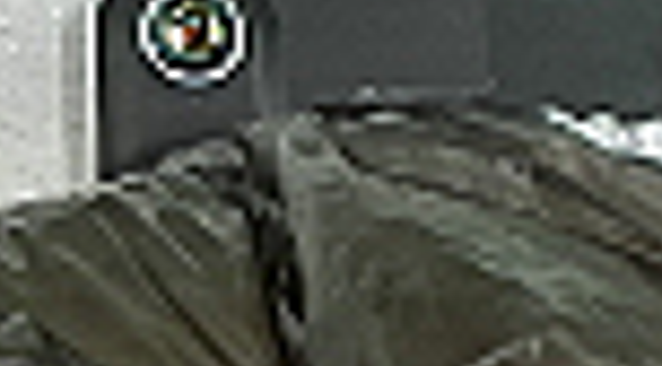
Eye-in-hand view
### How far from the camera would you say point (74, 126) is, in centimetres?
69.8 centimetres

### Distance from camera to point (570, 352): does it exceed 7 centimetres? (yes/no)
Yes

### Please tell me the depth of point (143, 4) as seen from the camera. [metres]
0.435 metres

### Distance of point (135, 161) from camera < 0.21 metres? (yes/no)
No

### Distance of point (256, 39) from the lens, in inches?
17.5 inches

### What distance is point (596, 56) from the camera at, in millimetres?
518 millimetres

